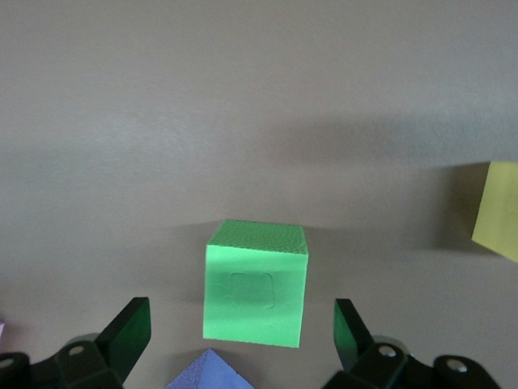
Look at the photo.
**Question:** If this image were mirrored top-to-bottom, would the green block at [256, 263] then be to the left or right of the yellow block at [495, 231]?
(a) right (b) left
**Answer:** (b)

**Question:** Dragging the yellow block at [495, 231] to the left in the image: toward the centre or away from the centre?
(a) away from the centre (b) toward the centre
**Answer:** (b)

